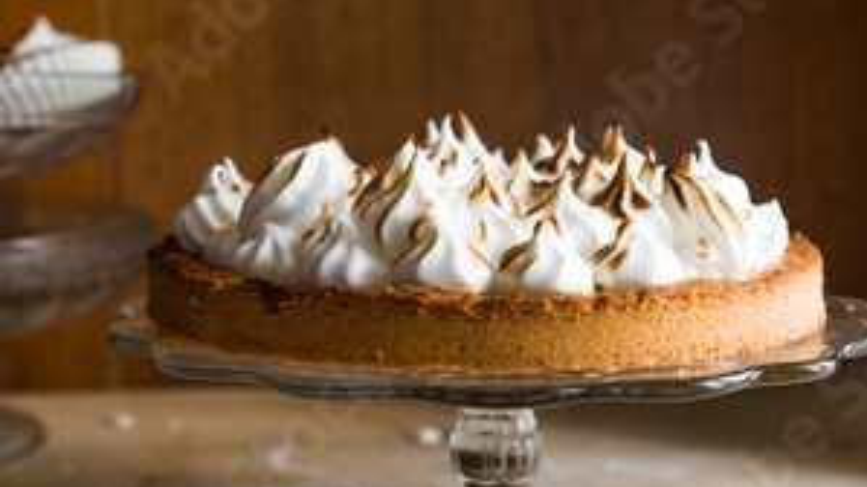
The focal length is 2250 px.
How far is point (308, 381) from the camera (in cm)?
74.4
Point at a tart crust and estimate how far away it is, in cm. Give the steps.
Location: (485, 317)
Edges: (149, 311), (822, 323)
Apparent size = √((822 − 149)² + (323 − 311)²) = 673 px
Real size ≈ 23.0 cm
Depth = focal length × real size / apparent size = 2250 × 23.0 / 673 = 76.9 cm
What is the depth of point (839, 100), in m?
1.233
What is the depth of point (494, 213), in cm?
79.7
